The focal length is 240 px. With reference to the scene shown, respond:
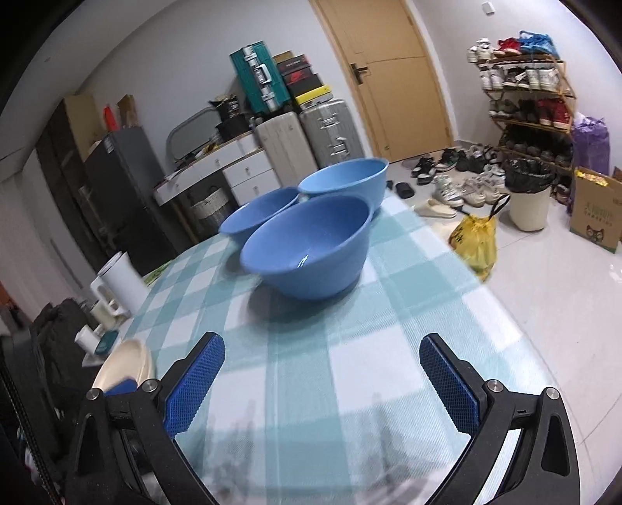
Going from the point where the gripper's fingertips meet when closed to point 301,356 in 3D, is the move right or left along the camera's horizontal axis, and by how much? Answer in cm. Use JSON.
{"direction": "left", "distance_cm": 2.2}

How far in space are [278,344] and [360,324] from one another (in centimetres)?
9.7

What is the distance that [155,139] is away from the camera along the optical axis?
1.627 metres

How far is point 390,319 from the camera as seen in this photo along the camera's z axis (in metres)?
0.238

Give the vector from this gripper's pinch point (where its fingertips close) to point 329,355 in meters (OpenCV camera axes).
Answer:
(0.007, 0.051, 0.101)

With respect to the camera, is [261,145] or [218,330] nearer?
[218,330]

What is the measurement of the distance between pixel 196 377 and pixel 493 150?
209.0cm

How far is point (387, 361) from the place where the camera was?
0.202m

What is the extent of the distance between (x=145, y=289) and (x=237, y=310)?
0.675 m

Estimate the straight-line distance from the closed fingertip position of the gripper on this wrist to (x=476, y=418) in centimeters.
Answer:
9.1

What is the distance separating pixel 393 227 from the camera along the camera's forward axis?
1.215 feet

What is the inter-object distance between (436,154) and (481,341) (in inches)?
91.25

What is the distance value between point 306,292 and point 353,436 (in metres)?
0.157

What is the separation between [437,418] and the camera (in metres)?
0.142

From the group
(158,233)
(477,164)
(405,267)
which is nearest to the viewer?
(405,267)

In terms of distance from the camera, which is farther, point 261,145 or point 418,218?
point 261,145

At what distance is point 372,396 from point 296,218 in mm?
260

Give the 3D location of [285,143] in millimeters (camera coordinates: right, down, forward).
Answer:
(-253, -871, 1484)

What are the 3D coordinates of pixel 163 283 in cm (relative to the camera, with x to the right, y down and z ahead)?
(-44.7, 4.0, 56.6)

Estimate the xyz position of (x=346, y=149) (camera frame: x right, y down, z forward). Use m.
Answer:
(0.171, -0.843, 1.531)

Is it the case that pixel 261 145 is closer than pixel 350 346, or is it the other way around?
pixel 350 346

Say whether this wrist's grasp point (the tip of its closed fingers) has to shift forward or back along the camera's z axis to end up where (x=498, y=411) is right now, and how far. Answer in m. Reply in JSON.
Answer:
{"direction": "back", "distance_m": 0.080}

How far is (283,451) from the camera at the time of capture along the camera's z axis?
16.0 cm

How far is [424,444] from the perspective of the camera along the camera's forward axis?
130mm

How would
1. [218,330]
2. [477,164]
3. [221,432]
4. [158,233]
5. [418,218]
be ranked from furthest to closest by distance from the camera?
1. [158,233]
2. [477,164]
3. [418,218]
4. [218,330]
5. [221,432]

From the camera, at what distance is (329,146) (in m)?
1.513

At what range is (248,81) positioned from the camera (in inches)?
48.03
